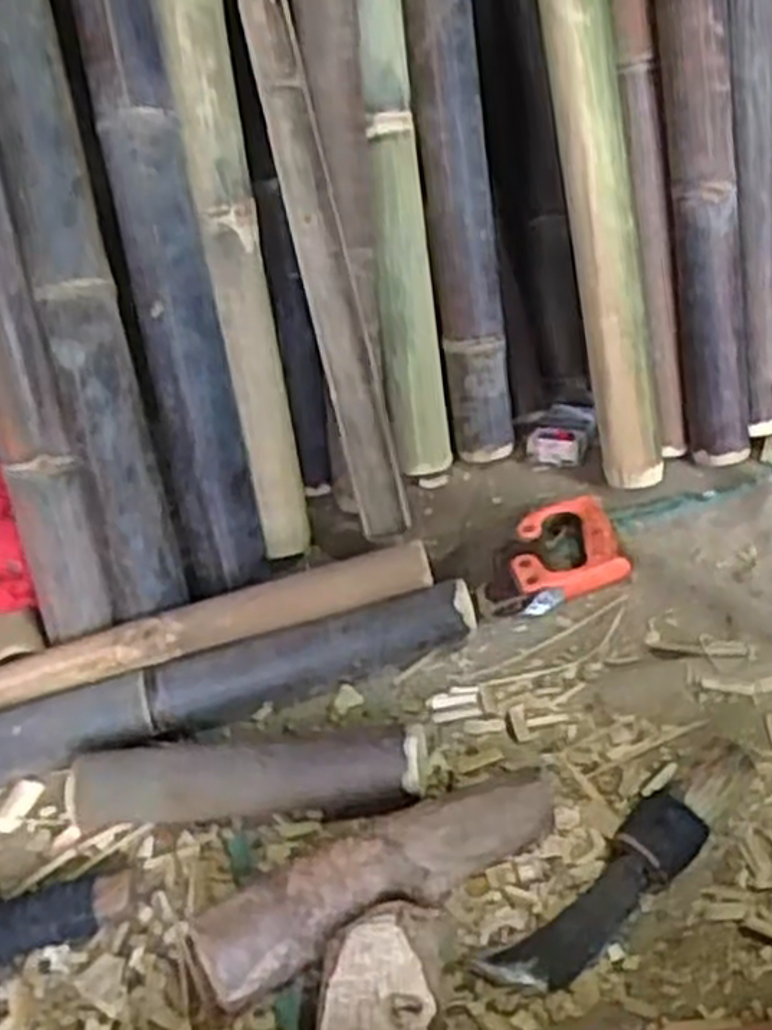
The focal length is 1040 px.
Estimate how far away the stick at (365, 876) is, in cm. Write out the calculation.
Opposite edges: (199, 971), (551, 783)
Real span ~ 27.2 cm
Apparent span = sqrt((551 - 199)**2 + (971 - 783)**2) = 399 px
Depth = focal length * real span / apparent span = 1040 * 27.2 / 399 = 70.9 cm
